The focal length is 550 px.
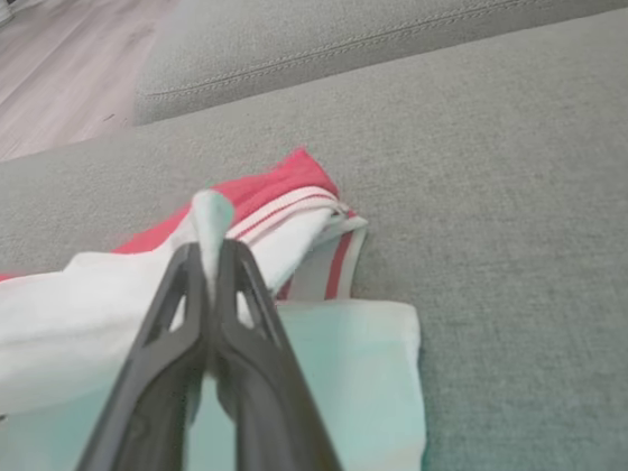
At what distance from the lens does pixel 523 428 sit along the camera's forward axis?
15.1cm

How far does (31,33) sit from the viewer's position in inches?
98.00

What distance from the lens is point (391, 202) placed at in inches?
8.86

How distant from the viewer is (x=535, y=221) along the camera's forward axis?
0.202 metres

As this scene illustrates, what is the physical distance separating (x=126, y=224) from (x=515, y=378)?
0.177 m

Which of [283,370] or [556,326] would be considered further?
[556,326]

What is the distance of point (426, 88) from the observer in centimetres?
30.3

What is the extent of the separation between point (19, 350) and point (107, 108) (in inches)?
57.03

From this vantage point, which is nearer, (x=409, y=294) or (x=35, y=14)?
(x=409, y=294)

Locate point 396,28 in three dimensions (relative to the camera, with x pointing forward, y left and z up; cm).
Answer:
(49.0, -6.9, 17.8)

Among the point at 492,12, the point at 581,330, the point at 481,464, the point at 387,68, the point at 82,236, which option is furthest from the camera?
the point at 492,12

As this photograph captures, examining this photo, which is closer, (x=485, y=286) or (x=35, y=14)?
(x=485, y=286)

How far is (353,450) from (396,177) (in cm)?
12.4

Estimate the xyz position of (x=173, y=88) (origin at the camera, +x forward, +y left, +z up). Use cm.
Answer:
(52.8, 13.8, 14.6)

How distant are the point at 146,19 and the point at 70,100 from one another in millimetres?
638

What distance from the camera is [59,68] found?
6.171ft

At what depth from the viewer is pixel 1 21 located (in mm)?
2899

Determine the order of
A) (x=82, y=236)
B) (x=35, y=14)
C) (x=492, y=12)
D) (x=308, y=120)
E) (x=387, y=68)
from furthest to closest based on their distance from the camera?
(x=35, y=14) → (x=492, y=12) → (x=387, y=68) → (x=308, y=120) → (x=82, y=236)

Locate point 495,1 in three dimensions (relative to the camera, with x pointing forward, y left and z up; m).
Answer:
(0.477, -0.145, 0.191)

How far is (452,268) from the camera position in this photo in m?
0.193

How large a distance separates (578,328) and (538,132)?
10.0 cm

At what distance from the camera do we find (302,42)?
0.507m

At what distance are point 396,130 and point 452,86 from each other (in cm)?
4.7
